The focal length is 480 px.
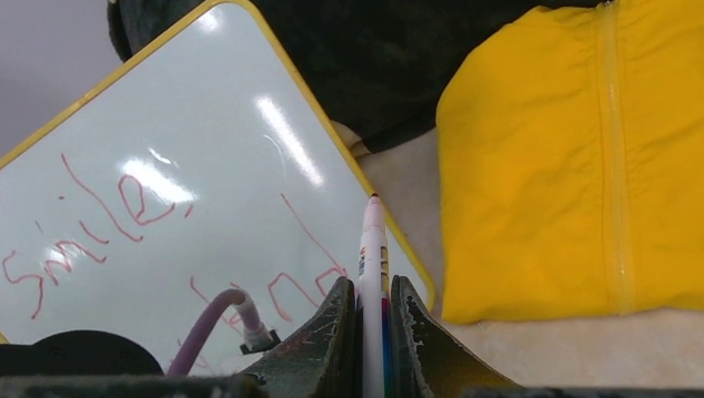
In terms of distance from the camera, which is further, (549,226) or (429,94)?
(429,94)

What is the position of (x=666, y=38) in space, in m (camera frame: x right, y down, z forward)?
(0.236, -0.121, 0.344)

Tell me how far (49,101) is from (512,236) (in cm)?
75.9

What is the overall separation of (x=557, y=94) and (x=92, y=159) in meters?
0.366

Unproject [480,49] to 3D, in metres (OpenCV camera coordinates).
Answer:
(0.119, -0.138, 0.439)

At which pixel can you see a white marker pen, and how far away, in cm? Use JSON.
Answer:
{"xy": [373, 245], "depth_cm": 15.6}

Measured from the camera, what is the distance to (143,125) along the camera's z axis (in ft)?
1.206

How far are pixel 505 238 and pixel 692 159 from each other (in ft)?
0.446

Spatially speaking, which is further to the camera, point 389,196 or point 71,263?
point 389,196

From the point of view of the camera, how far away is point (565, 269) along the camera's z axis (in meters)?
0.314

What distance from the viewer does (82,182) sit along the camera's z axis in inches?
15.17

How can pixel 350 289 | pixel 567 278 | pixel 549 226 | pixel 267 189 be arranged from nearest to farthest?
pixel 350 289 → pixel 567 278 → pixel 549 226 → pixel 267 189

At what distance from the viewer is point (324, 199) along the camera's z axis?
1.180ft

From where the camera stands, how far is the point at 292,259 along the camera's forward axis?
0.374m

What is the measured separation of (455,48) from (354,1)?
0.330 feet

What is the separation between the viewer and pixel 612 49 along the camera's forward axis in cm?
36.1

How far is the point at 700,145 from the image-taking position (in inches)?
12.09

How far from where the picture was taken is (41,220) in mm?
398
